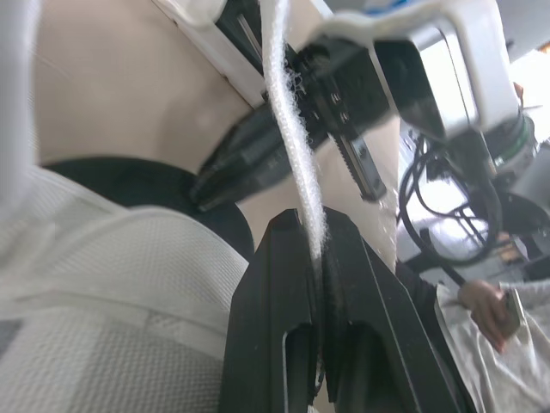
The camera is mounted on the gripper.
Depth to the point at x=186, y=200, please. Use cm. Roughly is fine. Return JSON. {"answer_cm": 15}
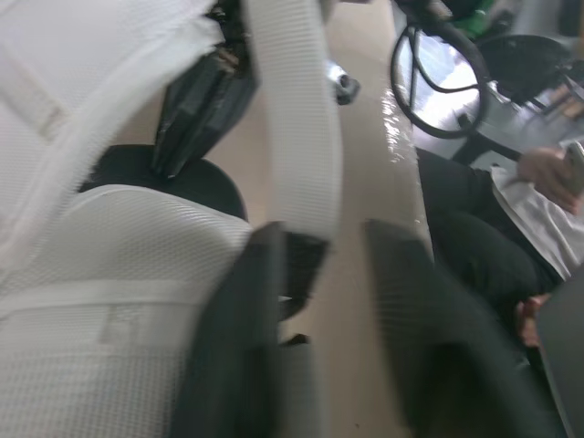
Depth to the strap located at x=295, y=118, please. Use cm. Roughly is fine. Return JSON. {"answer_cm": 10}
